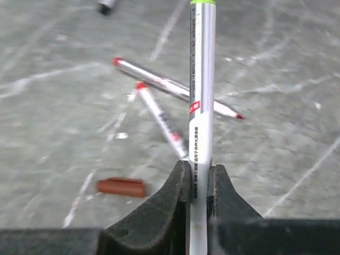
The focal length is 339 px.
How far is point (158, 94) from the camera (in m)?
0.317
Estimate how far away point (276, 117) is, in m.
0.300
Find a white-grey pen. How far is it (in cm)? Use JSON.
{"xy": [202, 77], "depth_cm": 14.1}
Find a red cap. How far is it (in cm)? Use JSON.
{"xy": [121, 187], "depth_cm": 28.2}
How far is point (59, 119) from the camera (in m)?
0.317
